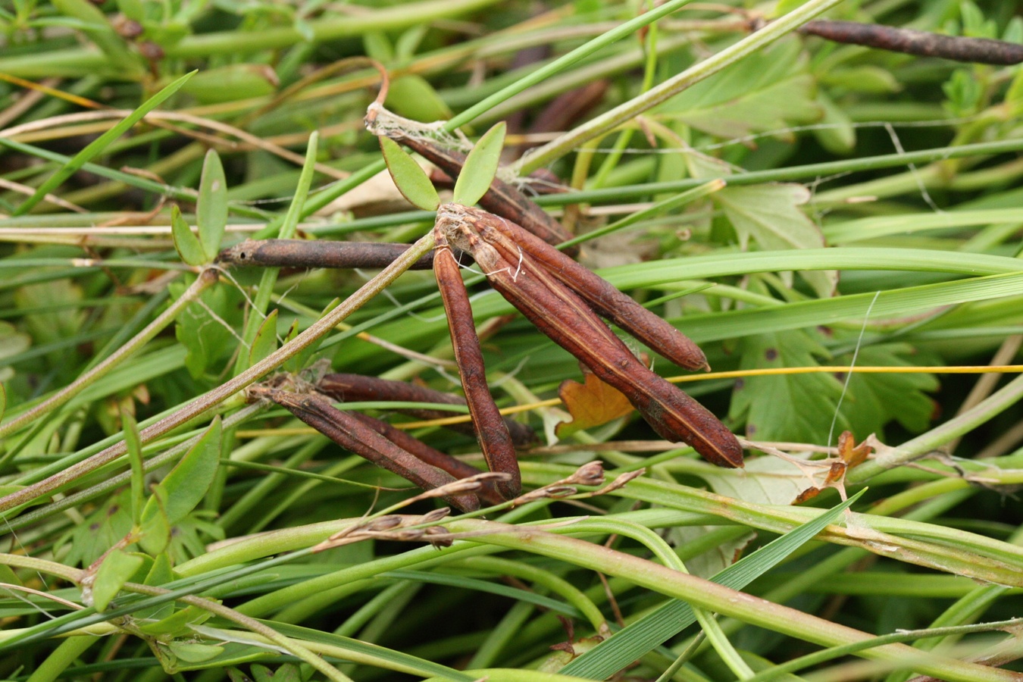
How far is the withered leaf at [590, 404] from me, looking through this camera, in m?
It's roughly 0.076 metres from the lens.
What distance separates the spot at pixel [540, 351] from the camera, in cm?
Maybe 8.8 centimetres.
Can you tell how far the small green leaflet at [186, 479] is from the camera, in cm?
Looks like 6.3 centimetres.
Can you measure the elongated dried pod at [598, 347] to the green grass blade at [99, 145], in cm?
Just about 4.7 centimetres.
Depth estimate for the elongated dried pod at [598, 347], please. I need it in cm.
Maybe 6.5 centimetres.
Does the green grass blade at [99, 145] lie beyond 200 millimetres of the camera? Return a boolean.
False
